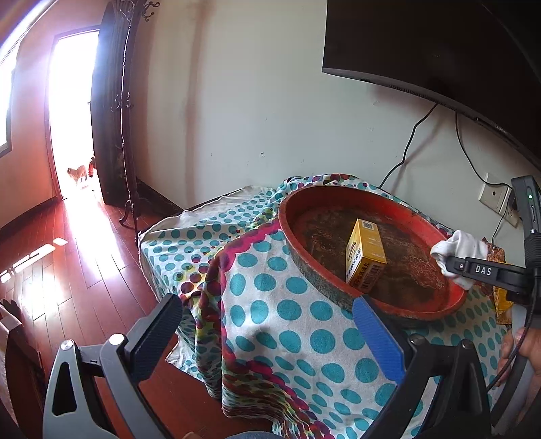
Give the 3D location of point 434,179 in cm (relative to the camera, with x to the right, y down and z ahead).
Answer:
(45.7, -14.6, 41.9)

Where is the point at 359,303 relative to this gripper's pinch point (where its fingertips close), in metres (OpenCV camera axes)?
(0.051, 0.004, -0.028)

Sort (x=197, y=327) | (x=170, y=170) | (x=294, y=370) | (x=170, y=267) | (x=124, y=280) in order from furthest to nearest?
(x=170, y=170) > (x=124, y=280) > (x=170, y=267) > (x=197, y=327) > (x=294, y=370)

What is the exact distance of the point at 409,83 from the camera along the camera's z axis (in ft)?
0.950

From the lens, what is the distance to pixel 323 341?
0.553ft

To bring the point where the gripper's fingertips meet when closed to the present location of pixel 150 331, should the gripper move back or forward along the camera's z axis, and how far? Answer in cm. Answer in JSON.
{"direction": "back", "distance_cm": 6.0}

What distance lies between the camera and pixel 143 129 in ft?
4.517

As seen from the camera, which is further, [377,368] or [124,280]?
[124,280]

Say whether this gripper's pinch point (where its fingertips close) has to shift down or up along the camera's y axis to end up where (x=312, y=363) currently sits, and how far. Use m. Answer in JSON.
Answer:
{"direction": "down", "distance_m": 0.085}

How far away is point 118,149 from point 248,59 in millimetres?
1559

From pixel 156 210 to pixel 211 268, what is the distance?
1395mm

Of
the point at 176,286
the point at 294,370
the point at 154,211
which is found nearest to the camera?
the point at 294,370

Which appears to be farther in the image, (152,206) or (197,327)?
(152,206)

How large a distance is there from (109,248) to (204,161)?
84.7 centimetres

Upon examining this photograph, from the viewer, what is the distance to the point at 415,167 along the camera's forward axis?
444 millimetres

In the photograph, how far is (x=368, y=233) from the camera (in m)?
0.235

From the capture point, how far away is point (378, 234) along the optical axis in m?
0.235

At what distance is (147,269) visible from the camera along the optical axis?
48.4 cm

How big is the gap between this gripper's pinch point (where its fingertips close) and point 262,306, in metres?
0.084

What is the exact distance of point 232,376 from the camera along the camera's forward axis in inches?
9.88

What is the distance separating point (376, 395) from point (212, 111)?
3.499 feet

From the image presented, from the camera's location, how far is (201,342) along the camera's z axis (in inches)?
12.59

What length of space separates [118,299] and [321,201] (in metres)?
1.007

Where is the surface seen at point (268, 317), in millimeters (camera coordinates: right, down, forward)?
(1, 83, 194)

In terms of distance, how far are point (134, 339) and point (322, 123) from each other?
2.214 ft

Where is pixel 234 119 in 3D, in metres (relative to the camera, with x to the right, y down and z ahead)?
(-0.140, -0.479, 0.775)

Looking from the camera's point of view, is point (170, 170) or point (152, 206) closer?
point (170, 170)
